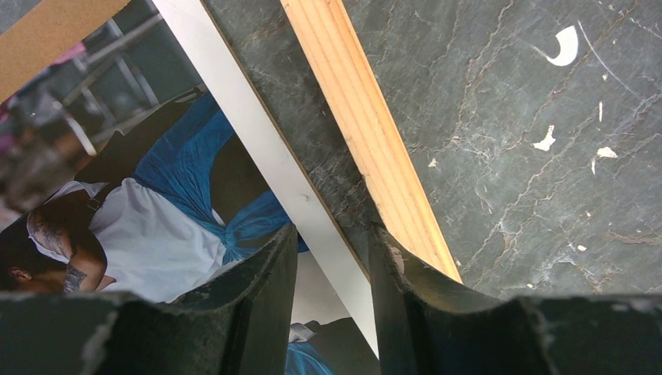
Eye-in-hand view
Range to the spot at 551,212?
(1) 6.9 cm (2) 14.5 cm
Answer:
(2) 14.5 cm
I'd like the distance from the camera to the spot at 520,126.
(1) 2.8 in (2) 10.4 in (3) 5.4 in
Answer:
(3) 5.4 in
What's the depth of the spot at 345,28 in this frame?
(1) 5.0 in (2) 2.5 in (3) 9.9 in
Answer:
(1) 5.0 in
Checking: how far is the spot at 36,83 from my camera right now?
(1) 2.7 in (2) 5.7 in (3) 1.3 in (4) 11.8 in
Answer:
(2) 5.7 in
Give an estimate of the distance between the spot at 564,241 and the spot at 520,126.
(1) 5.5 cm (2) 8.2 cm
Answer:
(1) 5.5 cm
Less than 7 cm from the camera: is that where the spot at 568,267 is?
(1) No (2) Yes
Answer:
(1) No
